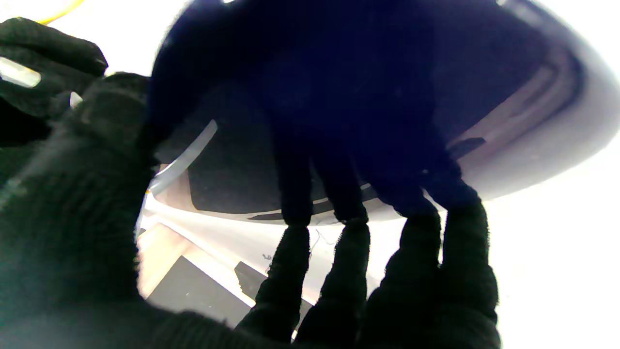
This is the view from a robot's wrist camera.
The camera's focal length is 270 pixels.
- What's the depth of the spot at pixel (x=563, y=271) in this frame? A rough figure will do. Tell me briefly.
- Approximately 5 inches.
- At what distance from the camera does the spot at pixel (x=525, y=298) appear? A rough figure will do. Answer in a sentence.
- It's 7 inches away.
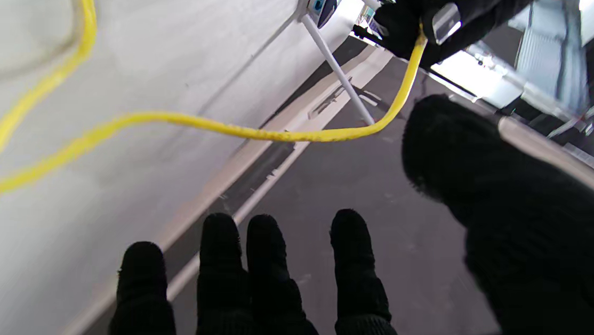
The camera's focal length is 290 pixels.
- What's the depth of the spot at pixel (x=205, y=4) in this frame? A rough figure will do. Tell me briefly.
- Approximately 9 inches.
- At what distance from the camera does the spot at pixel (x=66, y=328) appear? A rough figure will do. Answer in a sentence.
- It's 14 inches away.
